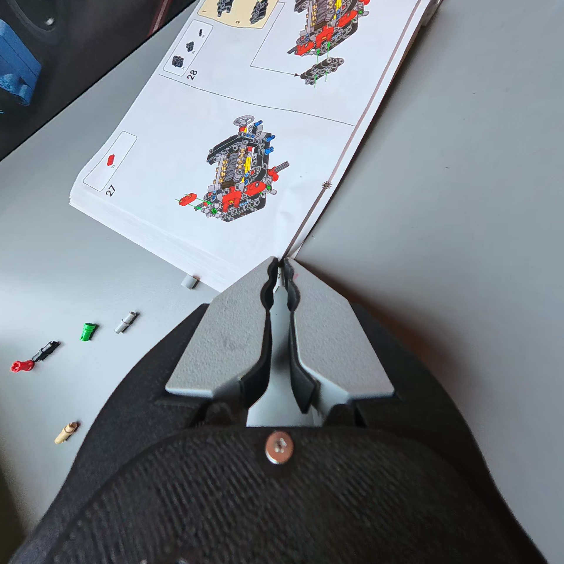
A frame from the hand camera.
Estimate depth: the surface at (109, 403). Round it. 6 cm.
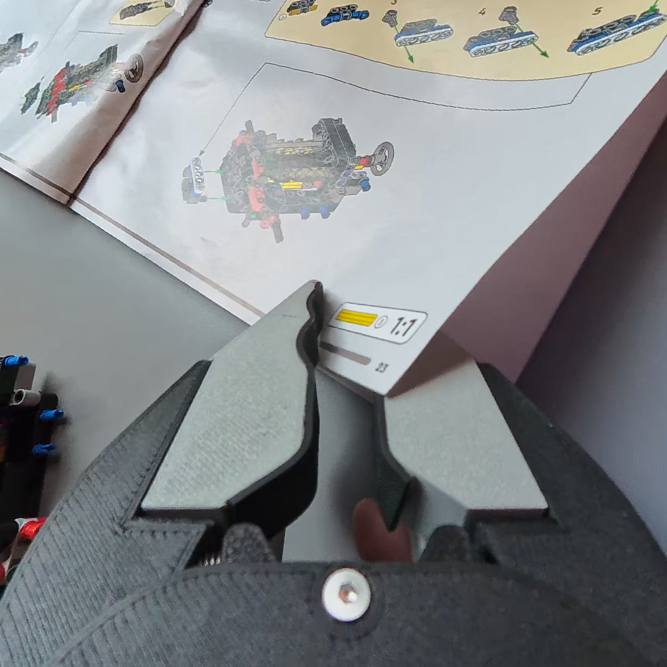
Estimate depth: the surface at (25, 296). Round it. 23 cm.
